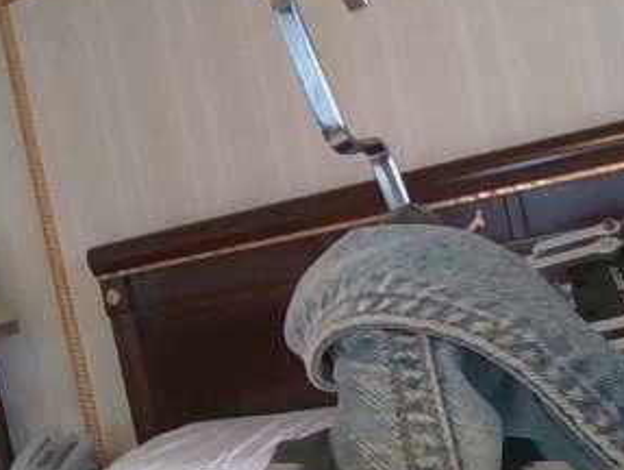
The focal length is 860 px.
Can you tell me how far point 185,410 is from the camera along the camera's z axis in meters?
2.355

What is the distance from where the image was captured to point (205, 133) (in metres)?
2.287

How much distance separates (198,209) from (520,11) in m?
0.979

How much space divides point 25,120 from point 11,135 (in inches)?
3.09

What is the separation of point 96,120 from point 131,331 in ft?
1.978

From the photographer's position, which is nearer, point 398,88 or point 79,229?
point 398,88

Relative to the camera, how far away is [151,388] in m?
2.394

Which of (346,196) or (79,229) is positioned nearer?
(346,196)

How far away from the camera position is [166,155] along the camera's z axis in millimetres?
2354

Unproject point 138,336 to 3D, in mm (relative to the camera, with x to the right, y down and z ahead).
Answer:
(-480, 282, 2393)

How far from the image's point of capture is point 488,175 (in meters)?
1.872

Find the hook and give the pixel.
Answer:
[307, 62]

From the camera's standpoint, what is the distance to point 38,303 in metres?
2.657

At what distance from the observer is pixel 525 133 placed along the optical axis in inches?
74.14

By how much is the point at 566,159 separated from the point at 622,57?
0.242 m

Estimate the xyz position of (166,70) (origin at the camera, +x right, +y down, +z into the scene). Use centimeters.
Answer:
(-38.7, -43.6, 232.5)

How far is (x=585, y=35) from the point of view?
180.2 cm
